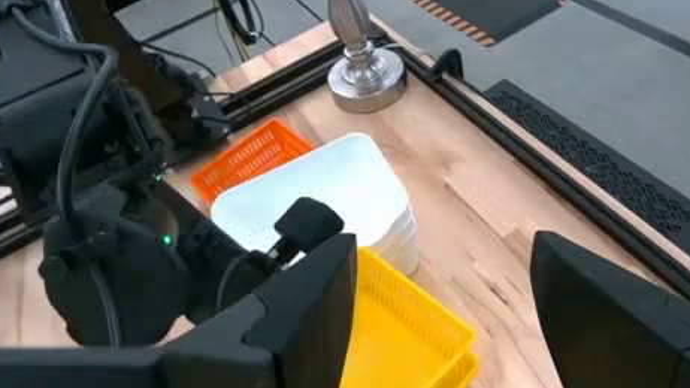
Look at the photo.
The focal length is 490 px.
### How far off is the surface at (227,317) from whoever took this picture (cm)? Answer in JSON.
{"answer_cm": 7.1}

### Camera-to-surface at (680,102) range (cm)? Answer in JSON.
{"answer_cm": 169.8}

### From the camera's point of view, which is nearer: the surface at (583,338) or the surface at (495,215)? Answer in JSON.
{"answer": "surface at (583,338)"}

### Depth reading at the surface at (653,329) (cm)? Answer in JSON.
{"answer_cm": 6.3}

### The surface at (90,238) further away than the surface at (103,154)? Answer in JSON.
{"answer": false}

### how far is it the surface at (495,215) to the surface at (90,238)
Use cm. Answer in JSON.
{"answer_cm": 46.6}

